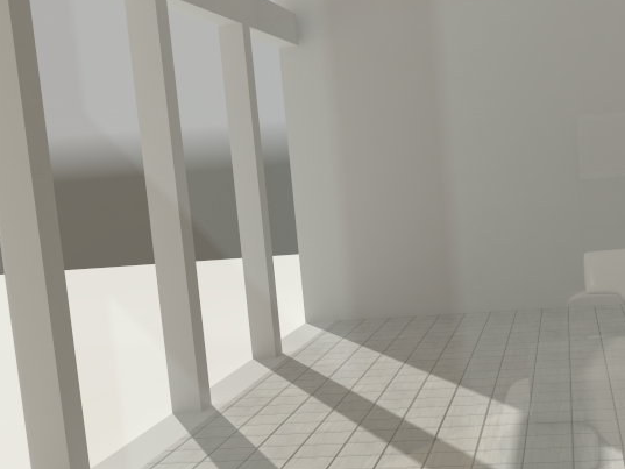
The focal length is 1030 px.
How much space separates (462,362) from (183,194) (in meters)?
0.94

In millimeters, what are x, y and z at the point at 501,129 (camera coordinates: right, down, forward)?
(520, -290, 2838)

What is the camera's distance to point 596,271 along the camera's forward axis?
2.81 metres

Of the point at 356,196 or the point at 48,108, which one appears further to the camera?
the point at 48,108

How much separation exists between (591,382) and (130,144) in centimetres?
149

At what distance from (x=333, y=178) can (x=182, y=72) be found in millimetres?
528

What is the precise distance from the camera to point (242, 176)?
302 centimetres

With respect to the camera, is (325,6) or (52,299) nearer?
(325,6)

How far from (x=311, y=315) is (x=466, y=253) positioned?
0.49m

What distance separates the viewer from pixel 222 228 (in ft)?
10.0

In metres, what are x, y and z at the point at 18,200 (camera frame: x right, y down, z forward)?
(-0.87, -0.10, 3.19)

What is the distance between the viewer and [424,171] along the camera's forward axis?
114 inches

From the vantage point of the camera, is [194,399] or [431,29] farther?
[194,399]

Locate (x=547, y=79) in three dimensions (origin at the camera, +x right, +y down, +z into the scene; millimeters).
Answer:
(640, -423, 2797)

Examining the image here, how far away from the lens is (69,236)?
3166 mm

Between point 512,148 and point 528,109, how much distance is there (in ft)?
0.37

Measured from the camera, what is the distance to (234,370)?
308 cm

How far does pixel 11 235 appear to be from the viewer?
3.21 meters

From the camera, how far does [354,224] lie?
9.71 feet

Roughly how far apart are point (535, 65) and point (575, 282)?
60 centimetres

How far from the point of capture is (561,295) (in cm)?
283
